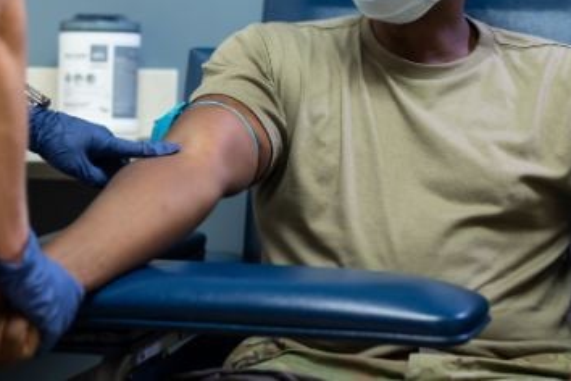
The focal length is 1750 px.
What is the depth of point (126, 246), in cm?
192.9
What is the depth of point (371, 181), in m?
2.301
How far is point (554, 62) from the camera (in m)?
2.392
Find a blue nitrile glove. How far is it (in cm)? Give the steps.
Location: (86, 146)
Endpoints: (29, 133), (175, 152)
Apparent span = sqrt((175 - 29)**2 + (152 - 133)**2) = 147 px
Real span ~ 17.5 cm
Depth = focal length * real span / apparent span = 1750 * 17.5 / 147 = 208.3 cm
